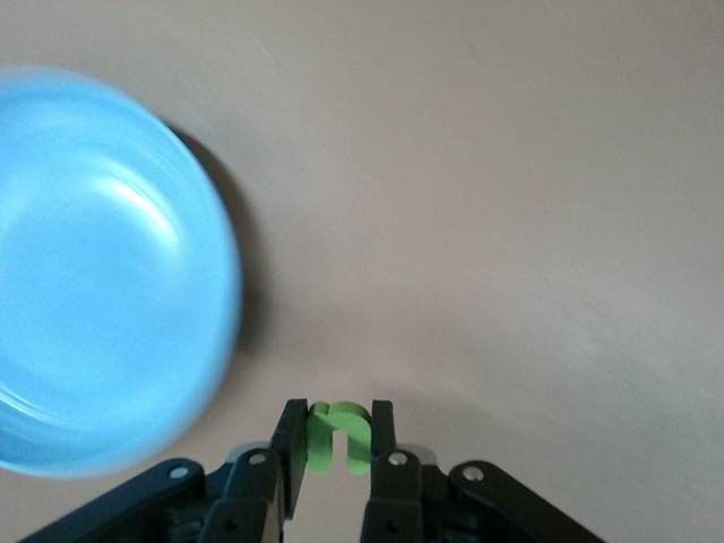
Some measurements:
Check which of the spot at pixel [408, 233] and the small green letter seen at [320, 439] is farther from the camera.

the spot at pixel [408, 233]

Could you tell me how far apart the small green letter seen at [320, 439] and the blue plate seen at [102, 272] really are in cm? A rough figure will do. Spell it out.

sixteen centimetres

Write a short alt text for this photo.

Black gripper holding a green piece near a blue dish

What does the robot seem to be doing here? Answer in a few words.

Moving a small green piece

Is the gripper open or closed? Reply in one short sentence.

The gripper is closed around a small object.

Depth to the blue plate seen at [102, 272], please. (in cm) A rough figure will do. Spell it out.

twenty-three centimetres

